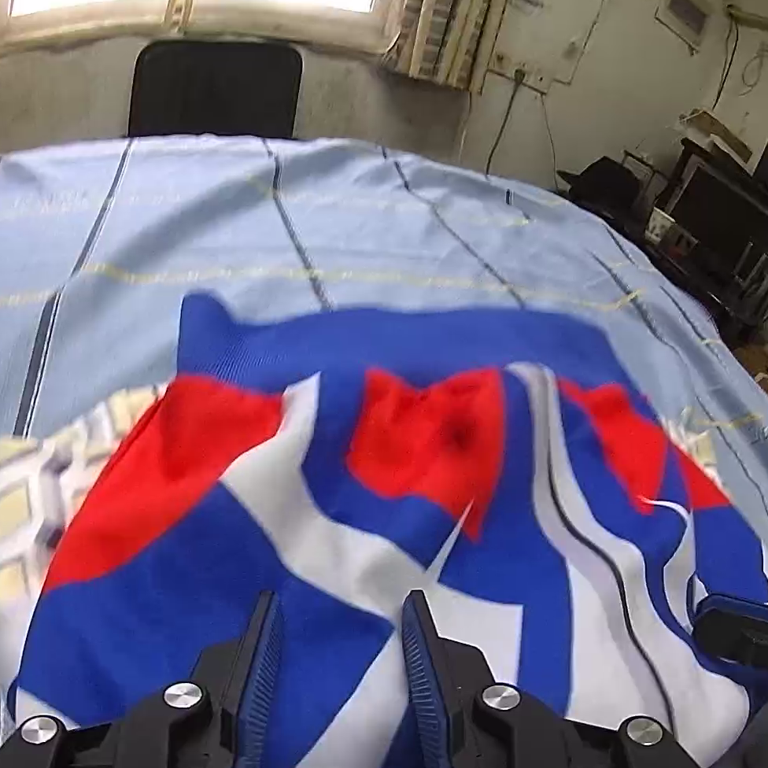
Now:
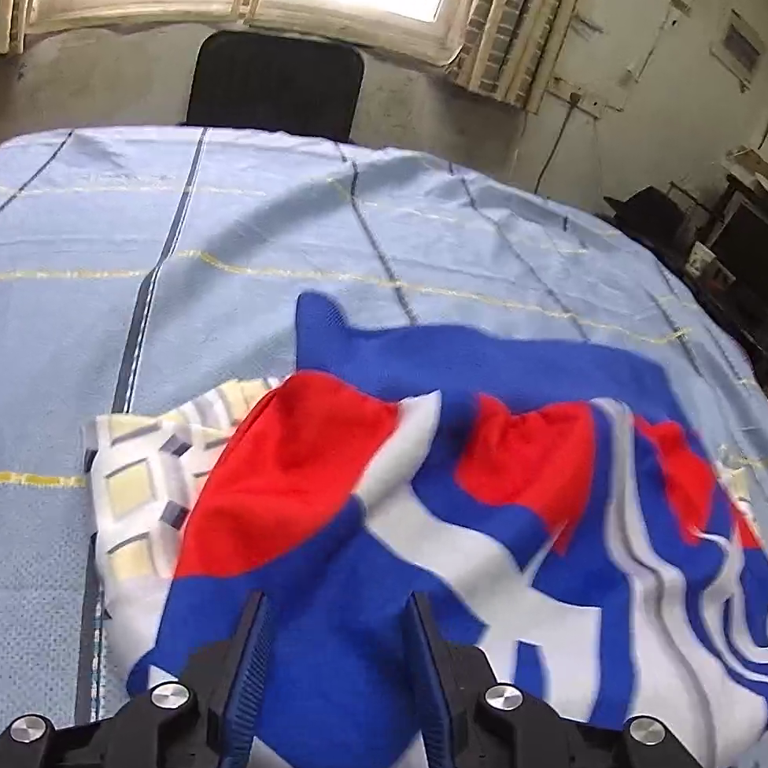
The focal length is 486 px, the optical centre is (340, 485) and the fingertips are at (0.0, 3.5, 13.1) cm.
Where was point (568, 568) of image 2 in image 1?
[485, 554]
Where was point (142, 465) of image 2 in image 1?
[22, 488]
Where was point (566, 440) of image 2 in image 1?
[470, 410]
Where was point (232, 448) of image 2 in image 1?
[115, 461]
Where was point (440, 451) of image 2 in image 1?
[326, 438]
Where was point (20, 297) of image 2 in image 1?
out of view
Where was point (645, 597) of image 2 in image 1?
[590, 580]
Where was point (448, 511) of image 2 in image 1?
[340, 503]
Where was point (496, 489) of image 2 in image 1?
[394, 473]
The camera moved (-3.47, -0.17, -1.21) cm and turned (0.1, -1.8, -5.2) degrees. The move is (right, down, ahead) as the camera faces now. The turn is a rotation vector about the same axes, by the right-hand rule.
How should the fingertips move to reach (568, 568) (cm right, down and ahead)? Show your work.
Same point in image 1: (485, 554)
Lens distortion: too large to triangulate
Depth ≈ 15.2 cm
Right of the camera ≈ 7.8 cm
Down from the camera ≈ 2.9 cm
From the fingertips = (right, down, depth) - fingertips = (7.8, 2.9, 15.2) - (0.0, 3.5, 13.1) = (7.8, -0.6, 2.1) cm
Would closing now pinch that exact spot? no
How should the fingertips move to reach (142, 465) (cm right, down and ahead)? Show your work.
Same point in image 1: (22, 488)
Lens distortion: too large to triangulate
Depth ≈ 14.7 cm
Right of the camera ≈ -6.4 cm
Down from the camera ≈ -0.6 cm
From the fingertips = (right, down, depth) - fingertips = (-6.4, -0.6, 14.7) - (0.0, 3.5, 13.1) = (-6.4, -4.1, 1.6) cm
Would closing now pinch that exact spot? no
